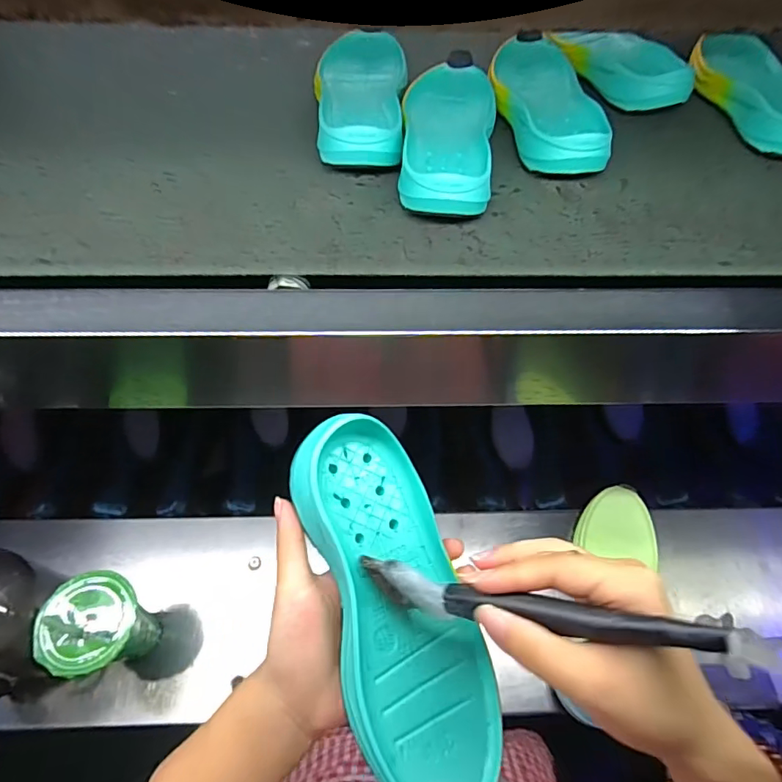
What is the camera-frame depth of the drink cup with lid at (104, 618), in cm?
54.6
